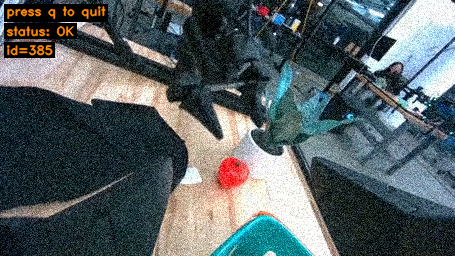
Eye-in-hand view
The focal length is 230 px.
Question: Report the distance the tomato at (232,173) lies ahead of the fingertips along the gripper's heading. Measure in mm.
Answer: About 266 mm

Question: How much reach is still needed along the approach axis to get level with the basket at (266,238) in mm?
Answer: About 150 mm

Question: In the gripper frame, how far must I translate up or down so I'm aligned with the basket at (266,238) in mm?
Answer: Down by 202 mm

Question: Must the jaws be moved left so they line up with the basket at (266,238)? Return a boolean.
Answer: False

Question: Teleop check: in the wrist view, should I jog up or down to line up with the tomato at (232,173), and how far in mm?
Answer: Down by 169 mm

